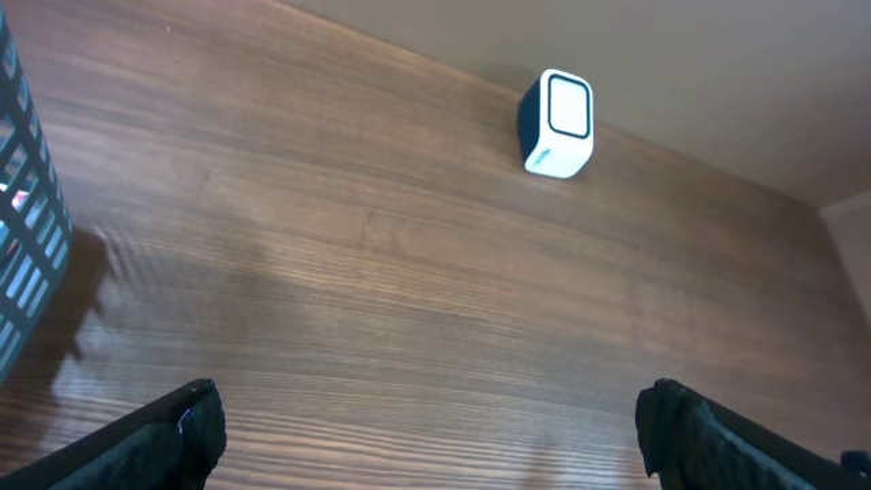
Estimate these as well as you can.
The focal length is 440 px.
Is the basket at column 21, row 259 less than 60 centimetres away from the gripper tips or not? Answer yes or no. Yes
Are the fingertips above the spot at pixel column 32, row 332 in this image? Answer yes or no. No
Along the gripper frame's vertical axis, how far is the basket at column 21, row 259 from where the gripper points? Down: 4.9 centimetres
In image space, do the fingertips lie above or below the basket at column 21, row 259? Below
